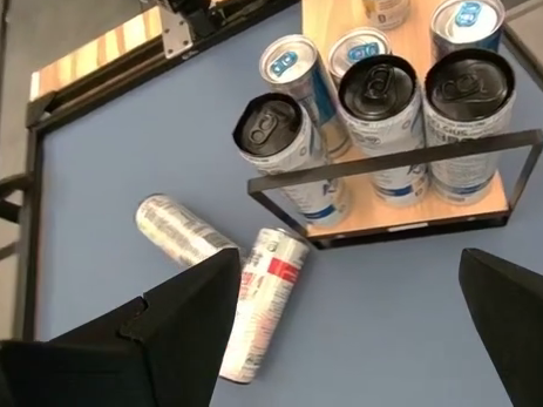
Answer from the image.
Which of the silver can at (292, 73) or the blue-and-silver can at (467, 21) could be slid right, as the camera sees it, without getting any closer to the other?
the blue-and-silver can
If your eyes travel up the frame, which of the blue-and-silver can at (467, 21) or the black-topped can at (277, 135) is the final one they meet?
the blue-and-silver can
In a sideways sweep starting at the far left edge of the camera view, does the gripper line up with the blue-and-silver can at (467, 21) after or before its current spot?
after
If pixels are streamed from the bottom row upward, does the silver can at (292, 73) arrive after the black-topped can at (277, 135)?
yes
